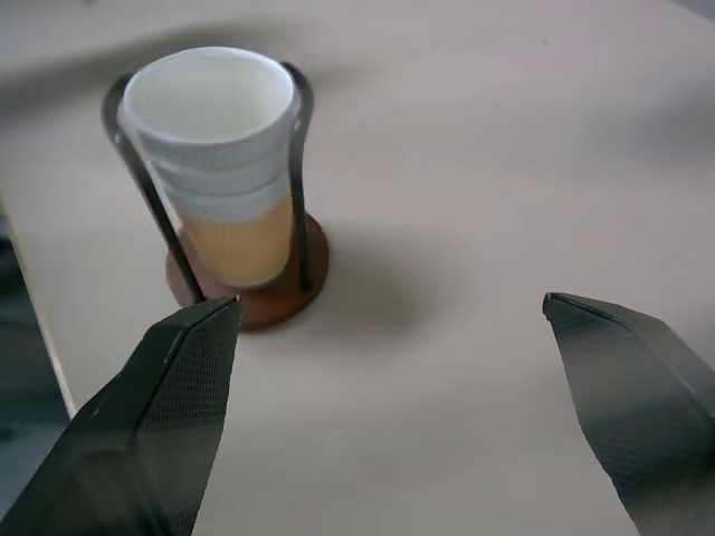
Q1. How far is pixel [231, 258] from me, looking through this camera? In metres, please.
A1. 0.241

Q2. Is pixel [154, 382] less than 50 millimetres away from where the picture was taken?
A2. no

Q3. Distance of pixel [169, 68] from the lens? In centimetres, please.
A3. 18.3

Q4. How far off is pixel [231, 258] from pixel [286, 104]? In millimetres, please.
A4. 95

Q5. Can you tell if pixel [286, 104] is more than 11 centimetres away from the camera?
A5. yes

